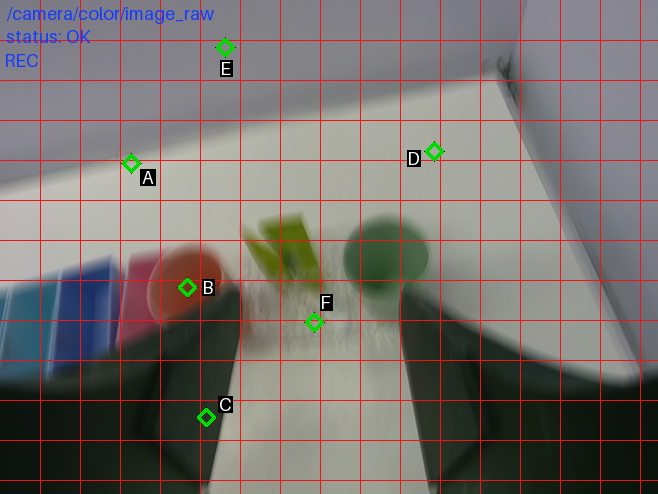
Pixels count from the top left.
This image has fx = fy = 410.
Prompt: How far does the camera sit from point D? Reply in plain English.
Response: 595 mm from the camera.

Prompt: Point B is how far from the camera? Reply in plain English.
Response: Its depth is about 478 mm.

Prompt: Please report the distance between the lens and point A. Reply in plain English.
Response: Looks like 708 mm.

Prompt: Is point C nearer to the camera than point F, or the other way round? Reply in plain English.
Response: Point C is closer to the camera.

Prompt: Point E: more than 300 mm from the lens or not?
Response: Yes

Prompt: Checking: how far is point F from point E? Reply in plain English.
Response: Approximately 417 mm.

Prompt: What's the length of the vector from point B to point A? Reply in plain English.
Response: 351 mm or so.

